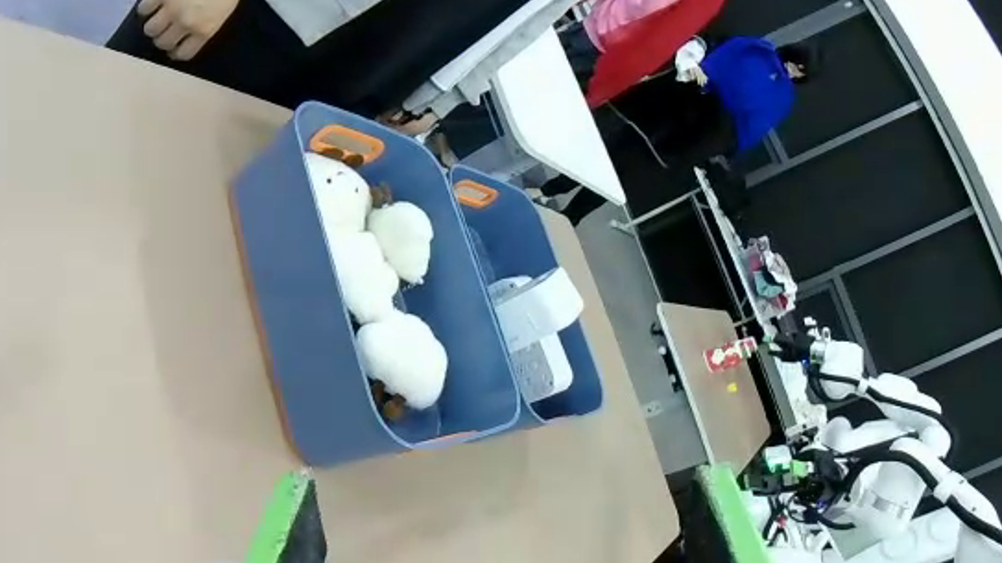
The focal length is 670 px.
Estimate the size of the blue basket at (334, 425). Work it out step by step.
Actual size ≈ 30.6 cm
Opposite edges: (313, 103), (412, 448)
Size in the image = √((412 - 313)² + (448 - 103)²) = 359 px
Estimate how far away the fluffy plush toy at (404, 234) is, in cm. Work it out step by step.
Actual size ≈ 6.9 cm
Opposite edges: (387, 205), (425, 270)
Size in the image = √((425 - 387)² + (270 - 205)²) = 75 px
Depth = focal length · actual size / size in the image = 670 · 6.9 / 75 = 61.6 cm
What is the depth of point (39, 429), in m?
0.309
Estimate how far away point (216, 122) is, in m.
0.526
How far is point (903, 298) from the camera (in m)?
3.857
